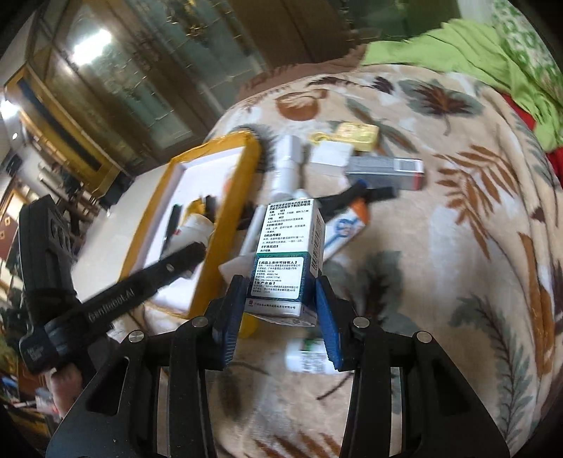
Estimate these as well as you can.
Depth check: which is nearer the camera, the small bottle at (308,356) or the tube at (345,229)?
Answer:
The small bottle.
Is the leaf-patterned blanket at (457,247) set back farther from the camera than the grey box at (385,173)?
Answer:
No.
How far away from the viewer does the point at (122,175) sit? (Unit: cm)
Answer:
214.5 cm.
The point at (108,141) is how far from the camera? (Unit: cm)
Answer:
170.6 cm.
Estimate the extra distance from the camera to the point at (434,143) compared with the point at (107,315). (Unit: cm)
Answer:
14.3 cm.
Quick one: the point at (354,146) nearer the lens than the point at (323,80)?
Answer:
Yes.
